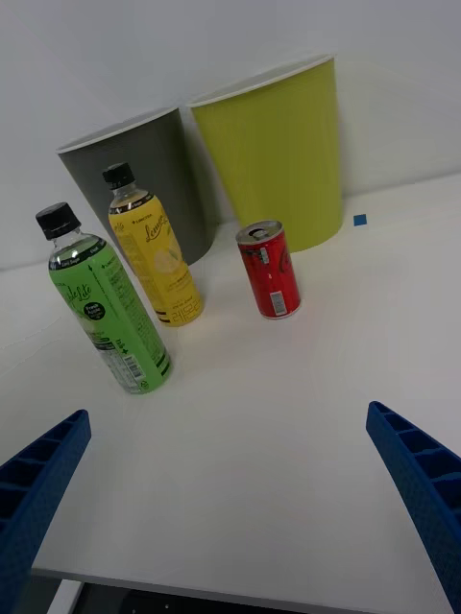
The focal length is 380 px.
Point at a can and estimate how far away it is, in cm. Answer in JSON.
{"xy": [270, 270], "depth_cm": 40.6}
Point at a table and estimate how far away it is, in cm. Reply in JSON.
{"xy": [287, 460], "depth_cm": 29.8}
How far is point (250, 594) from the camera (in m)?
0.232
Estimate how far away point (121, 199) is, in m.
0.417
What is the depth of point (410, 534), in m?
0.232
